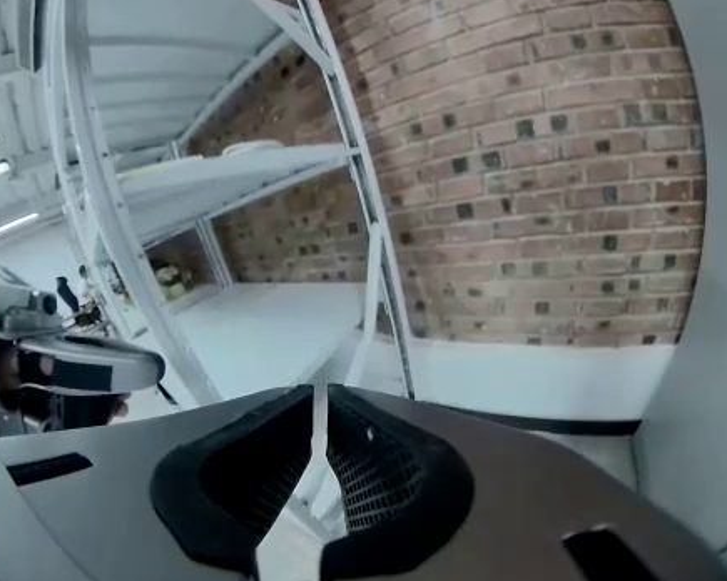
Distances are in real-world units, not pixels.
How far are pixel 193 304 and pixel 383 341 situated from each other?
947 millimetres

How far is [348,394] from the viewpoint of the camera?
0.364ft

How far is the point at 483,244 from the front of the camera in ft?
2.21

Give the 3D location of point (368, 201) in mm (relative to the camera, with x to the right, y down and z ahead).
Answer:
(18, -237, 650)

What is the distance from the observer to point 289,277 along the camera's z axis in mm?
1099

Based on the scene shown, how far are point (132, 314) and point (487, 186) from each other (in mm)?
1849

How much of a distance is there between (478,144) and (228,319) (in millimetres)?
946

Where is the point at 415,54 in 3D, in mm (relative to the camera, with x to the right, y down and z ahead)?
(159, -584, 487)

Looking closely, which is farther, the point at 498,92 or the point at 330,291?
the point at 330,291

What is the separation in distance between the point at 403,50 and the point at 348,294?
0.71 metres

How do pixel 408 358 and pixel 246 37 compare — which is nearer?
pixel 246 37

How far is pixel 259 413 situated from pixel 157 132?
128.0 cm

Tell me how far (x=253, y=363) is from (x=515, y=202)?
745 millimetres

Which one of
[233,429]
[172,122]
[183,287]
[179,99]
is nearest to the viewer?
[233,429]

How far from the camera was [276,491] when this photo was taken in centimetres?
8.0

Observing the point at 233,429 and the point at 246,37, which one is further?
the point at 246,37

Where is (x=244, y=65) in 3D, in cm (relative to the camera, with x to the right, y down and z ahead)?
(-35.8, -73.4, 57.5)

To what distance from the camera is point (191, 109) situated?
0.70 meters

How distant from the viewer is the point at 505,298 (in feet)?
2.35

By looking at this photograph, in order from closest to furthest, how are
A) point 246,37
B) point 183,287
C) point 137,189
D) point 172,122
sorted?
point 137,189, point 246,37, point 172,122, point 183,287

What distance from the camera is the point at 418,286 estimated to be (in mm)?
831

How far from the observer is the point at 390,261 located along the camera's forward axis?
2.358 feet

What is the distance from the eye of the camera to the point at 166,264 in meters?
1.30
